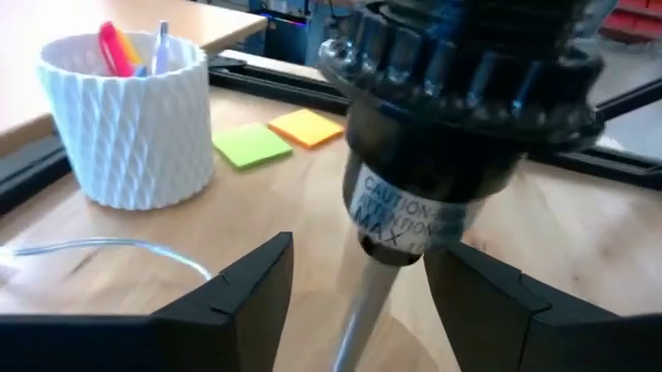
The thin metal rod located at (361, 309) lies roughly 2.1 cm from the fingertips.
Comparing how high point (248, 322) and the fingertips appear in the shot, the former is lower.
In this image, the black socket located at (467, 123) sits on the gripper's right.
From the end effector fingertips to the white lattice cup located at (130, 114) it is 21.3 cm.
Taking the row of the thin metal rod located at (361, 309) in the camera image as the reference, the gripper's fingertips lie above it.
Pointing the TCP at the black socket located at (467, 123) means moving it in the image up.
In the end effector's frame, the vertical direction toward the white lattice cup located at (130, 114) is up.
